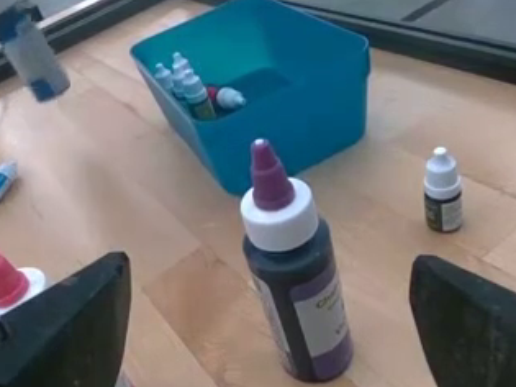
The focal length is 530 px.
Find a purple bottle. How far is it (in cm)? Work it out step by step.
Position in the image: (292, 297)
Opposite edges: (249, 269), (333, 252)
Size in pixels = √((333 - 249)² + (269 - 252)²) = 86 px
Actual size ≈ 3.2 cm
Depth = focal length · actual size / size in pixels = 530 · 3.2 / 86 = 19.7 cm
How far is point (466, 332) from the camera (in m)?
0.085
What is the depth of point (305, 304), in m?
0.204
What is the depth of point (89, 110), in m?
0.541
